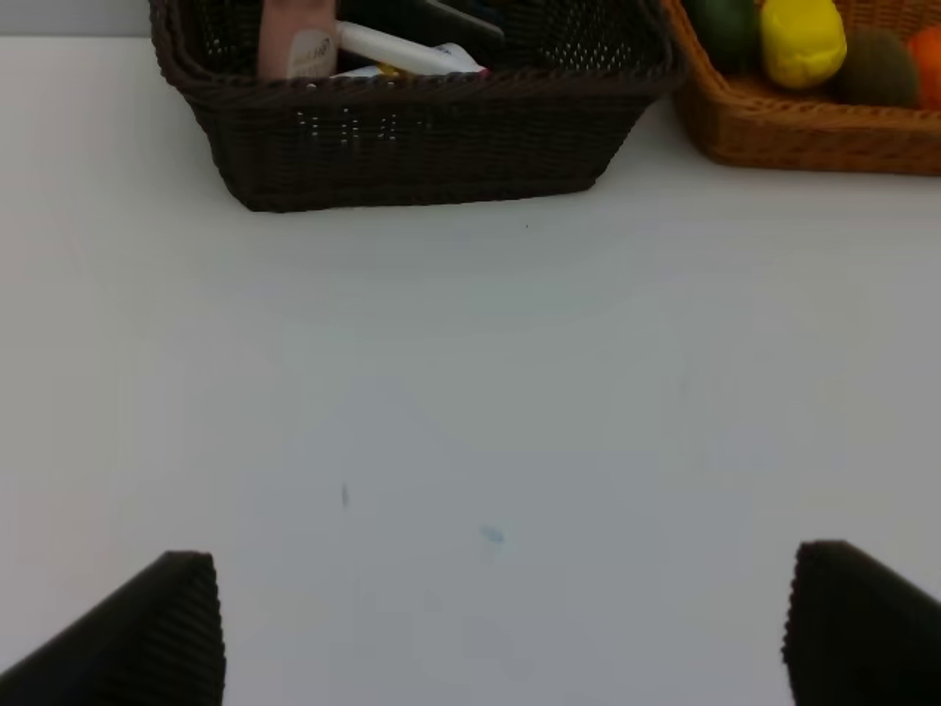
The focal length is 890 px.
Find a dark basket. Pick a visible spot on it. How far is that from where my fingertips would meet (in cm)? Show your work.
Where the fingertips would meet: at (501, 573), depth ≈ 12.4 cm
Dark basket: at (413, 140), depth ≈ 50.5 cm
Ahead = object depth - fingertip depth = 50.5 - 12.4 = 38.1 cm
Right of the fingertips ≈ -3.9 cm
Down from the fingertips ≈ -15.2 cm
Total distance = sqrt(ahead^2 + right^2 + down^2) = sqrt(38.1^2 + (-3.9)^2 + (-15.2)^2) = 41.2 cm
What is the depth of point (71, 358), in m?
0.444
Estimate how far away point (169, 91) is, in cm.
59.0
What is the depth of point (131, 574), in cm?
38.0
